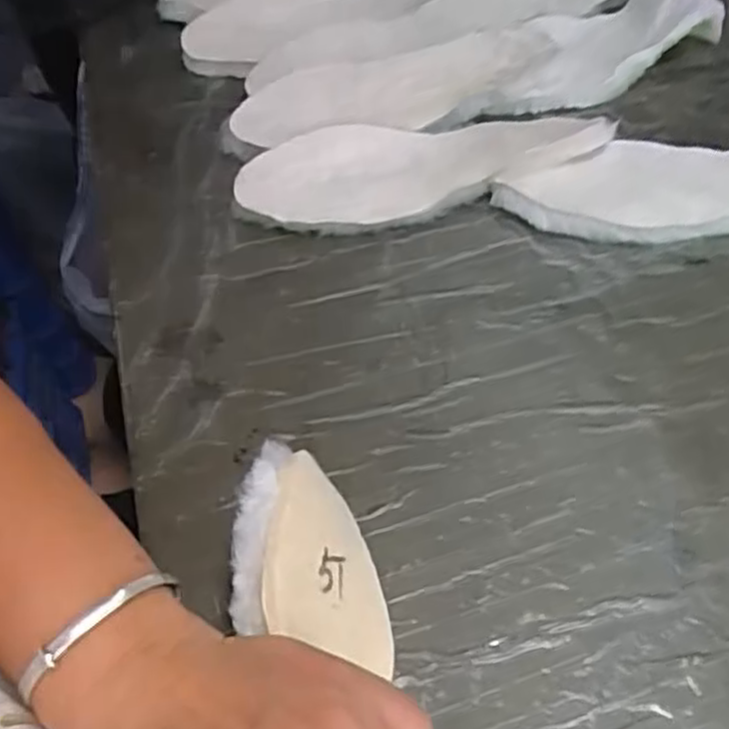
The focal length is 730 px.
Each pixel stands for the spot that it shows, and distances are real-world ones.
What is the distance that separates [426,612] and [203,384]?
0.18 metres

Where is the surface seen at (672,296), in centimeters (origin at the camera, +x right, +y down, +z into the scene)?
(19.8, -4.4, 47.0)

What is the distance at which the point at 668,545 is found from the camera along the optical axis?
14.51 inches

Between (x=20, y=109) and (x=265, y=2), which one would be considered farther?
(x=20, y=109)

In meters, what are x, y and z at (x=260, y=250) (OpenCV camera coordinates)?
(-0.072, -0.079, 0.504)

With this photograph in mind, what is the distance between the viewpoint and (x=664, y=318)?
1.512ft

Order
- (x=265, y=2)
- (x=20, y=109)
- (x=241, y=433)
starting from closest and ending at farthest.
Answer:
(x=241, y=433)
(x=265, y=2)
(x=20, y=109)

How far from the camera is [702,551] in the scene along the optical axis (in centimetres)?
36.5

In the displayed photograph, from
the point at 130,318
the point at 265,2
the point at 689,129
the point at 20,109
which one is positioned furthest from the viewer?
the point at 20,109

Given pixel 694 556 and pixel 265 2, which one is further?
pixel 265 2

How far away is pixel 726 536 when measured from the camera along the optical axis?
368 millimetres

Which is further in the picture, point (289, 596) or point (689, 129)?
point (689, 129)

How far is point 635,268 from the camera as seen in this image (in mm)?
485

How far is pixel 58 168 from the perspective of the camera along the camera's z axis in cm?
103.3

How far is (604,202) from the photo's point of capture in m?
0.50

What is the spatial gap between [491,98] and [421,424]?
0.29 meters

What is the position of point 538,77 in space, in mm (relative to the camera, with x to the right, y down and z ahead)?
(136, -225, 571)

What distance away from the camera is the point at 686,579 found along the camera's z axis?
35.8cm

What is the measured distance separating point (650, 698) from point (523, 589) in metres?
0.07

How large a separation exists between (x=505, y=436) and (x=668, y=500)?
0.09 meters

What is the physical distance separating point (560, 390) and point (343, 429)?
0.425 feet

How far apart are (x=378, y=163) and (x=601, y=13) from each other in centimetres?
29.0

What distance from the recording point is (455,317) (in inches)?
18.28
